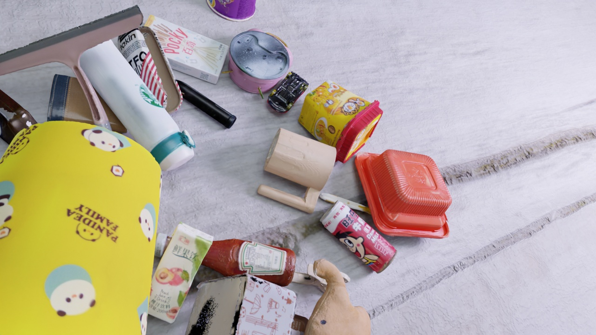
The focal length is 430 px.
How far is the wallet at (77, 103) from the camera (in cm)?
68.0
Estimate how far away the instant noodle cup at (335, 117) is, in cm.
80.6
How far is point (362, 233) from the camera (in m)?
0.703
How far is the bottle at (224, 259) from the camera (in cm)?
63.0
